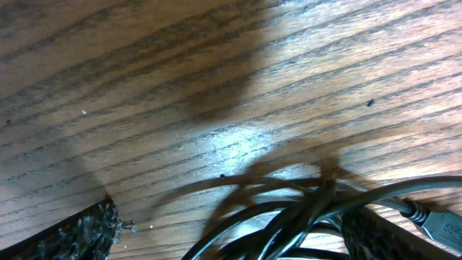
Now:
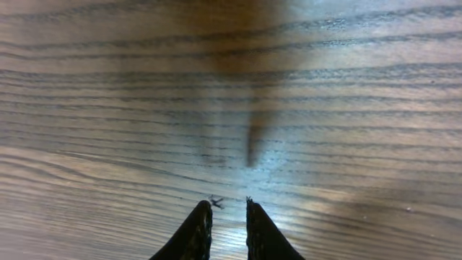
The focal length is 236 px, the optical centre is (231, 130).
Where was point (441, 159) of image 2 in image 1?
[119, 178]
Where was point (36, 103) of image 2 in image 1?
out of view
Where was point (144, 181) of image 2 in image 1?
out of view
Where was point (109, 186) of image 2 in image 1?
out of view
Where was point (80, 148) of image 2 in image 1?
out of view
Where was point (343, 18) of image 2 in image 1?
out of view
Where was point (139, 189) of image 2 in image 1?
out of view
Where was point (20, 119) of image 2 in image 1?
out of view
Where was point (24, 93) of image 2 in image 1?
out of view
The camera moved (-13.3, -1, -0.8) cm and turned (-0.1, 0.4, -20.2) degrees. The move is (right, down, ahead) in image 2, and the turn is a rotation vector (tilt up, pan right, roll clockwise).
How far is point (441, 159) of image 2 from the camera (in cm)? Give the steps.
In image 1: (119, 178)
Lens distortion: small
Without the rotation = (119, 178) rotated by (0.1, -0.4, 20.2) degrees = (107, 136)
Disparity in x = 107 − 441 = -334 px
Pixels from centre = 107 − 231 = -124 px
Depth = (focal length × move right − pixels from centre × move ahead) / disparity = (236 × (-13.3) − (-124) × (-0.8)) / (-334) = (-3138.8 − 99.2) / (-334) = -3238 / (-334) = 9.7 cm
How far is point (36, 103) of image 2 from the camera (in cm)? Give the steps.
In image 1: out of view, so can't triangulate
Estimated depth ≈ 10.0 cm
